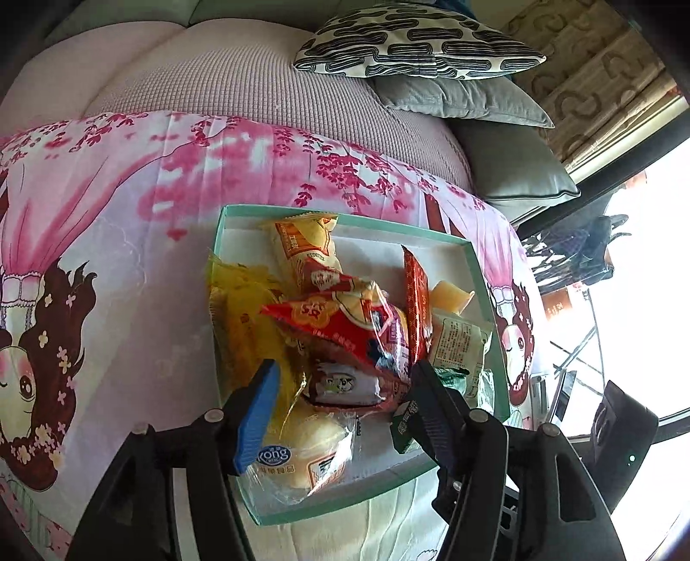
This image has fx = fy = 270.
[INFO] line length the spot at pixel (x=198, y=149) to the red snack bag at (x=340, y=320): 8.9 inches
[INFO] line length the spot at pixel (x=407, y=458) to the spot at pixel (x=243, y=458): 7.7 inches
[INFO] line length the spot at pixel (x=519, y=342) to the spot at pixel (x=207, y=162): 18.6 inches
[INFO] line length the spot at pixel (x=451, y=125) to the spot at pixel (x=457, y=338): 21.0 inches
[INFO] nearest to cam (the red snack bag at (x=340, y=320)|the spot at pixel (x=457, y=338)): the red snack bag at (x=340, y=320)
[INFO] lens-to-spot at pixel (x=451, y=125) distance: 19.1 inches
